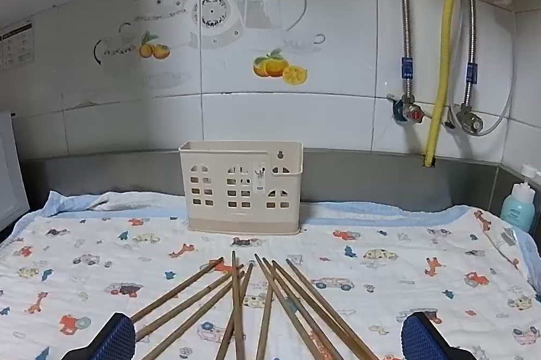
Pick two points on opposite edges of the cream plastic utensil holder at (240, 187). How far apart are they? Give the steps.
True size ~ 18.9 cm
Edges: (184, 187), (300, 187)
Size in the image = 300 - 184 = 116 px
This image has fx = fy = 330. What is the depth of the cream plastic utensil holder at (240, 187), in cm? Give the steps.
Depth = focal length * true size / size in the image = 330 * 18.9 / 116 = 53.8 cm
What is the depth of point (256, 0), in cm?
50.3
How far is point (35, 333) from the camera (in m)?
0.316
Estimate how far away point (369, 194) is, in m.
0.637
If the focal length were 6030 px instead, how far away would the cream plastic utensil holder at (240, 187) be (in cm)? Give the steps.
Depth = focal length * true size / size in the image = 6030 * 18.9 / 116 = 982.5 cm
